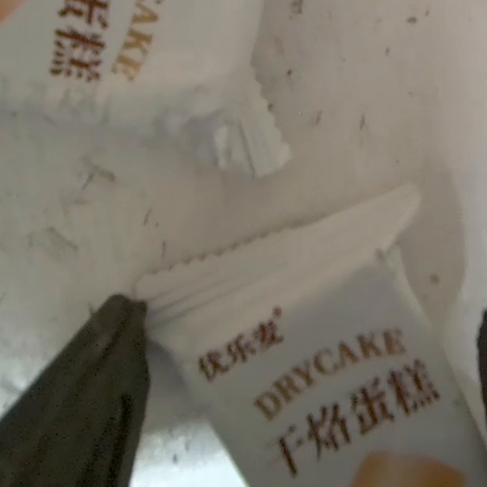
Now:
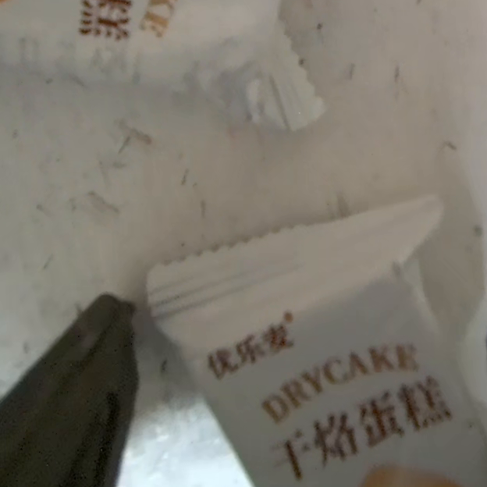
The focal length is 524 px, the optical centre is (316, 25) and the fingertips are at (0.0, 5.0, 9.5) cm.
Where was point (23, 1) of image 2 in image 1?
out of view
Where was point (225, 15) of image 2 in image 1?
[198, 61]
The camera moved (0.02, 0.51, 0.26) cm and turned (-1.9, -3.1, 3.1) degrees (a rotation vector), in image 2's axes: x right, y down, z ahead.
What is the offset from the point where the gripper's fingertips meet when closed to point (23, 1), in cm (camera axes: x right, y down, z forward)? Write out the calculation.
In image 1: out of view, so can't triangulate
Depth by eye ≈ 7.9 cm
Right of the camera = (x − centre x) × depth / focal length = (23 − 316) × 7.9 / 524 = -4.4 cm
Down from the camera = (y − centre y) × depth / focal length = (1 − 25) × 7.9 / 524 = -0.4 cm
Offset = (right, down, depth) − fingertips = (-4.4, -0.4, 7.9) − (0.0, 5.0, 9.5) = (-4.4, -5.4, -1.6) cm
Would the fingertips close on that exact spot? no
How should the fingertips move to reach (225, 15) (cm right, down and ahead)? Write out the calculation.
In image 1: (198, 61)
Lens distortion: small, but non-square pixels can throw off triangulation
Depth by eye ≈ 8.4 cm
Right of the camera = (x − centre x) × depth / focal length = (225 − 316) × 8.4 / 524 = -1.5 cm
Down from the camera = (y − centre y) × depth / focal length = (15 − 25) × 8.4 / 524 = -0.2 cm
Offset = (right, down, depth) − fingertips = (-1.5, -0.2, 8.4) − (0.0, 5.0, 9.5) = (-1.5, -5.2, -1.1) cm
Would the fingertips close on that exact spot? no
